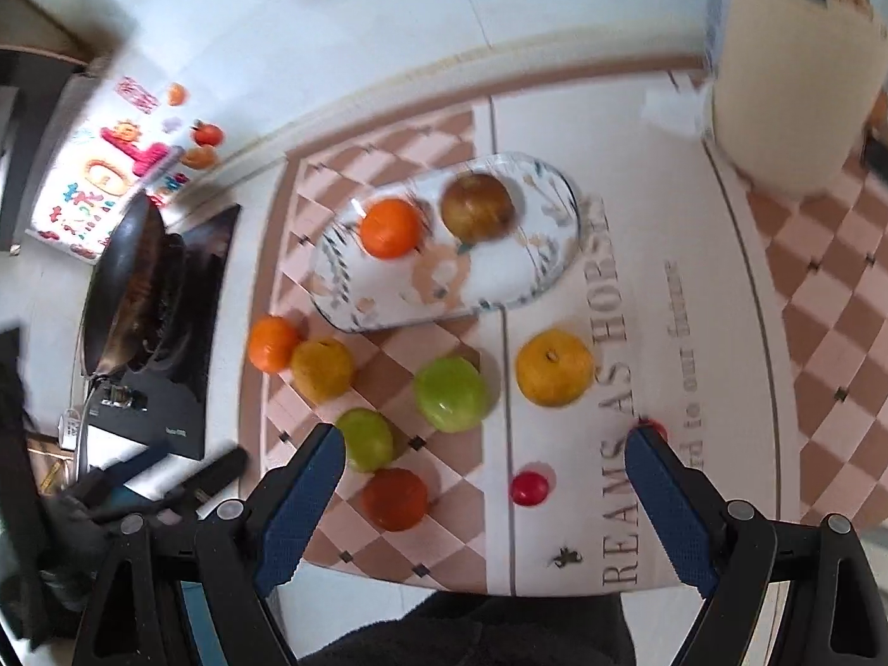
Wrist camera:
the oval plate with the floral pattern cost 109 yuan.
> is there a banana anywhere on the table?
no, there's no banana on the table.
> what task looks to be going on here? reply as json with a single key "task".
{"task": "picking up fruit and putting it on the plate"}
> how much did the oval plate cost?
the oval plate cost 109 yuan.
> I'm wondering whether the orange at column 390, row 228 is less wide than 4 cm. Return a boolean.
False
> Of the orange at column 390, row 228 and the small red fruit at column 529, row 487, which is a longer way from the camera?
The orange.
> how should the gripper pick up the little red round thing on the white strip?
gently, with a light squeeze
